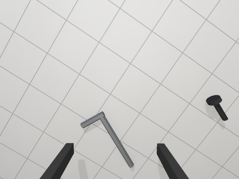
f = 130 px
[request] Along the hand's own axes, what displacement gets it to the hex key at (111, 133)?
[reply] Left by 0.5cm, up by 1.1cm, forward by 1.3cm.
